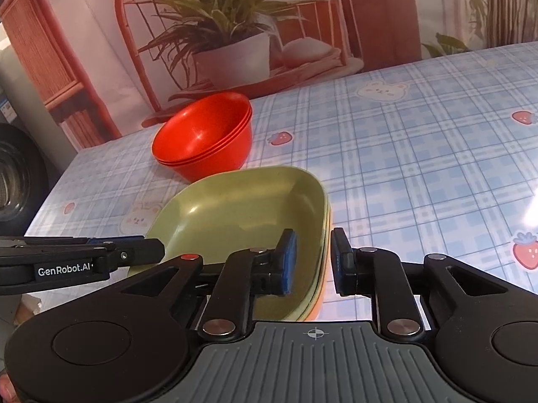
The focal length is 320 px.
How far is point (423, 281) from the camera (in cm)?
8.2
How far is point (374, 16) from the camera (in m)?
0.49
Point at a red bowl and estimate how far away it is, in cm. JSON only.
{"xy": [229, 157], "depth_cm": 29.6}
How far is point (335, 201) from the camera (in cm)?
26.5
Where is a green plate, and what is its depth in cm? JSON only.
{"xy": [225, 214], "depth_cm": 23.1}
